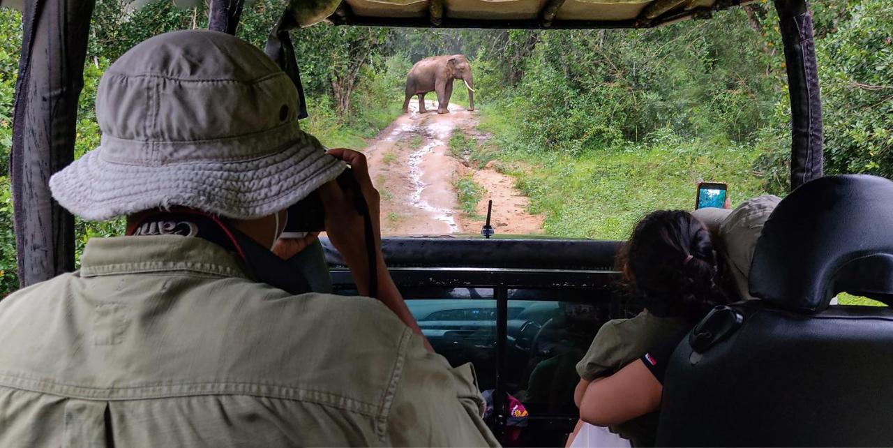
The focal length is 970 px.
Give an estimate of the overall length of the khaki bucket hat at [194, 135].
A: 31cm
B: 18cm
A: 31cm
